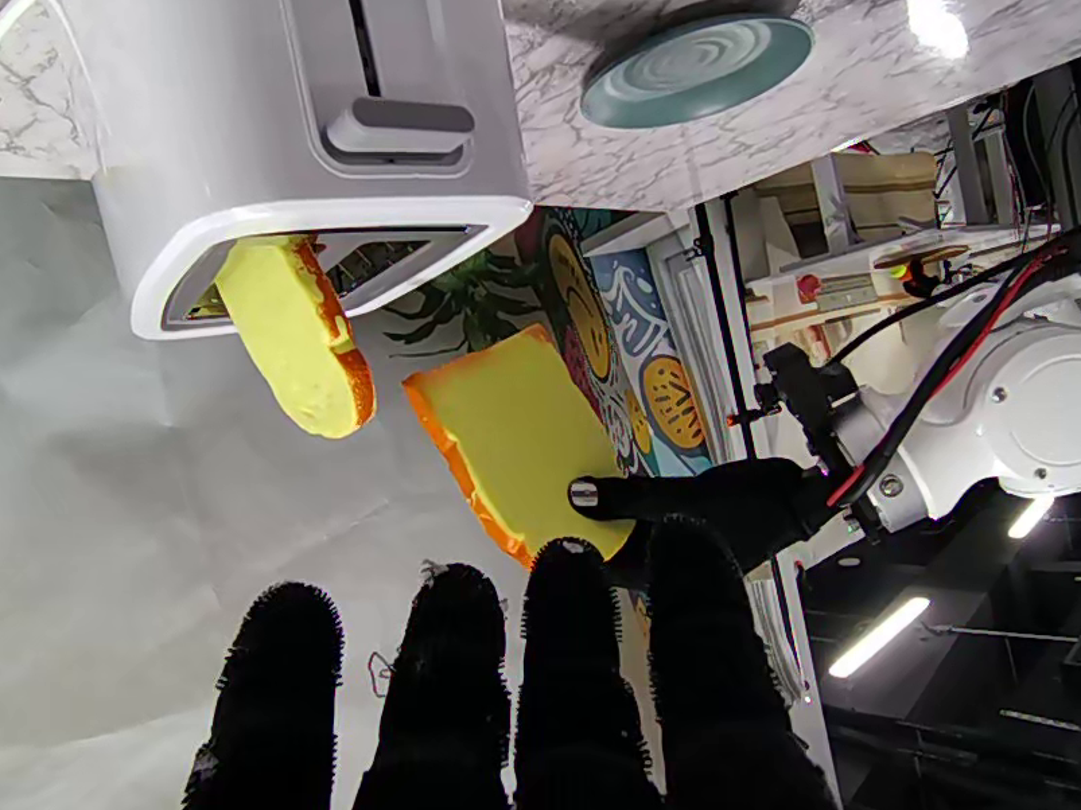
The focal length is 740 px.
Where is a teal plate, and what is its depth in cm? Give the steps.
Pixel: (718, 61)
Opposite edges: (581, 105), (812, 35)
Size in the image = sqrt((812 - 581)**2 + (105 - 35)**2) = 241 px
Real size ~ 17.9 cm
Depth = focal length * real size / size in the image = 740 * 17.9 / 241 = 55.0 cm
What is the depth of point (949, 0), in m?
0.57
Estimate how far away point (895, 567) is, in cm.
492.2
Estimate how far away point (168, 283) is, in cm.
27.7
